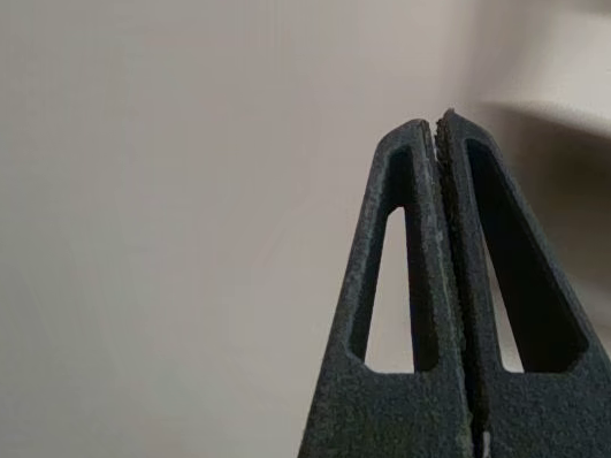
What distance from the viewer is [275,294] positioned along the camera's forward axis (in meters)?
0.785

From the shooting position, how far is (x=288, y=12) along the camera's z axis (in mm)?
638

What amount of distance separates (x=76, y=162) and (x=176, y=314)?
193 millimetres

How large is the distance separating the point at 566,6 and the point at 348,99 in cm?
67.9

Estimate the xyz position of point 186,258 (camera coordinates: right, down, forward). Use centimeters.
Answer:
(-9.7, 2.4, 63.9)

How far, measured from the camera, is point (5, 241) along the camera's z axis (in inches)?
18.97

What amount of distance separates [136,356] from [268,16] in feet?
0.981

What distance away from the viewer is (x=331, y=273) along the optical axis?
0.875 metres

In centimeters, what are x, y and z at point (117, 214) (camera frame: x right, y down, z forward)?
(-13.4, -1.1, 55.4)

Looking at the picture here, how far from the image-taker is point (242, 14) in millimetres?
591

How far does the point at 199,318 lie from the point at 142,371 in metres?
0.071

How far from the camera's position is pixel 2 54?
1.430ft

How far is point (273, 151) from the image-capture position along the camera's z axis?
2.281 ft

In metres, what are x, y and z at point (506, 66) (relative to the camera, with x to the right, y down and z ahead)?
(0.319, -0.258, 1.149)

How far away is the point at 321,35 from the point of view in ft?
2.287

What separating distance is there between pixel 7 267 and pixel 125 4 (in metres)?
0.185

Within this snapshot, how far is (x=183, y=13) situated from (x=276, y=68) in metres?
0.132

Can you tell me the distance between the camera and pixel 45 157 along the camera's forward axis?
486mm
